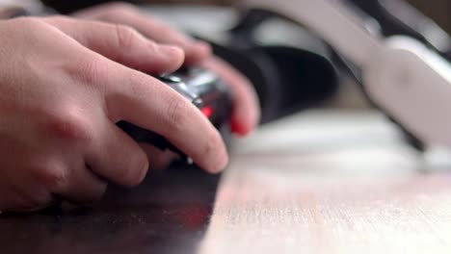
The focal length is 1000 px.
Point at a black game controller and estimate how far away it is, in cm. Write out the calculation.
Location: (198, 96)
Edge pixels: (134, 139), (224, 83)
Size in the image = sqrt((224 - 134)^2 + (139 - 83)^2) = 106 px
Real size: about 8.0 cm
Depth = focal length * real size / size in the image = 1000 * 8.0 / 106 = 75.5 cm
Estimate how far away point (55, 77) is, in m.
0.623
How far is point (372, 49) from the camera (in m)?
0.894
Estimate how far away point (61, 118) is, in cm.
61.8
